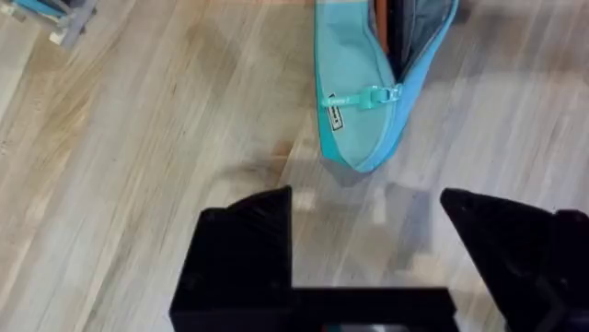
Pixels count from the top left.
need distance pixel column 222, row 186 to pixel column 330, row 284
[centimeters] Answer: It's about 15.4 cm.
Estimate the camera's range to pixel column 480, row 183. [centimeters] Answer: It's 34.9 cm away.
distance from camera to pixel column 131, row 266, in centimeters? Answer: 36.1 cm.
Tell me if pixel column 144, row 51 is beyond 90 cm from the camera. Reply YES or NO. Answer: NO
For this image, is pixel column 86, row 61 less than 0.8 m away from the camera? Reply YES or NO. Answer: YES
